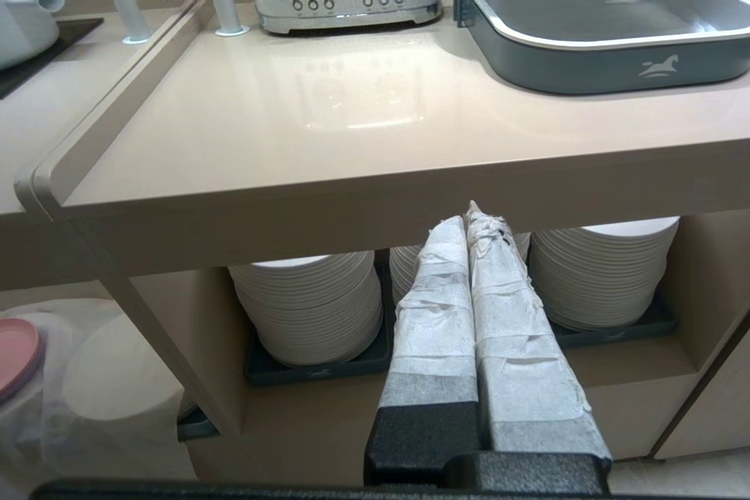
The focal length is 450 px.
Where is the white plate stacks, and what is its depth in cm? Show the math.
Pixel: (310, 305)
Edge pixels: (249, 318), (382, 303)
Size in pixels = √((382 − 249)² + (318 − 303)²) = 134 px
Physical size ≈ 22.1 cm
Depth = focal length × physical size / size in pixels = 450 × 22.1 / 134 = 74.2 cm
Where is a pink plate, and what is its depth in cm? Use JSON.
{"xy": [7, 354], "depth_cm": 73.6}
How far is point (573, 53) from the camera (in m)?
0.479
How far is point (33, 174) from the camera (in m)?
0.385
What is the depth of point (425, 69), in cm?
58.4
